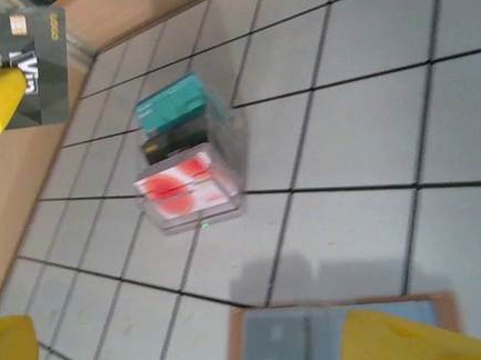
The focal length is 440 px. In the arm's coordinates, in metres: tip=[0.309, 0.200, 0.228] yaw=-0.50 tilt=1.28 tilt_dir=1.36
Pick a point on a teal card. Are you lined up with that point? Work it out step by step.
Teal card: pixel (171, 107)
Spot straight below the gripper: below the picture
Offset right in the picture ≈ -0.142 m
Offset up in the picture ≈ 0.299 m
Picture right, in the arm's axes = (cos(yaw), sin(yaw)) = (cos(-0.50), sin(-0.50)) = (0.878, -0.479)
Picture up, in the arm's axes = (-sin(yaw), cos(yaw)) = (0.479, 0.878)
Move = offset right × picture right + offset up × picture up = -0.142 × (0.878, -0.479) + 0.299 × (0.479, 0.878) = (0.019, 0.331) m
Goal = tip + move = (0.309, 0.200) + (0.019, 0.331) = (0.328, 0.531) m
Distance to move = √(0.019² + 0.331²) = 0.332 m
Lined up (within 0.02 m)? 0.332 ≥ 0.02, so no
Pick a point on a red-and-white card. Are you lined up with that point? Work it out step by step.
Red-and-white card: pixel (182, 187)
Spot straight below the gripper: below the picture
Offset right in the picture ≈ -0.160 m
Offset up in the picture ≈ 0.227 m
Picture right, in the arm's axes = (cos(yaw), sin(yaw)) = (cos(-0.50), sin(-0.50)) = (0.878, -0.479)
Picture up, in the arm's axes = (-sin(yaw), cos(yaw)) = (0.479, 0.878)
Move = offset right × picture right + offset up × picture up = -0.160 × (0.878, -0.479) + 0.227 × (0.479, 0.878) = (-0.032, 0.276) m
Goal = tip + move = (0.309, 0.200) + (-0.032, 0.276) = (0.277, 0.476) m
Distance to move = √((-0.032)² + 0.276²) = 0.278 m
Lined up (within 0.02 m)? 0.278 ≥ 0.02, so no
